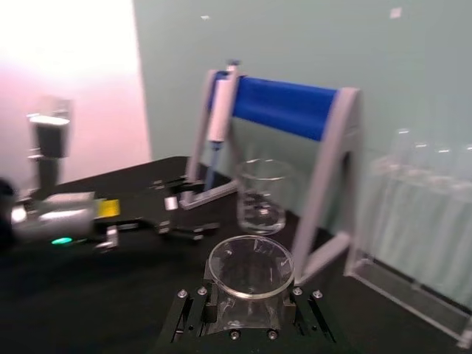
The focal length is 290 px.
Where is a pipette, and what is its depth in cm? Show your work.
Pixel: (226, 86)
Opposite edges: (209, 123), (228, 127)
Apparent size = sqrt((228 - 209)^2 + (127 - 123)^2) = 19 px
Actual size ≈ 3.3 cm
Depth = focal length * actual size / apparent size = 290 * 3.3 / 19 = 50.4 cm
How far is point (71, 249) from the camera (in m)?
0.480
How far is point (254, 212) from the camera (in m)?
0.517
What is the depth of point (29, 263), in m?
0.448
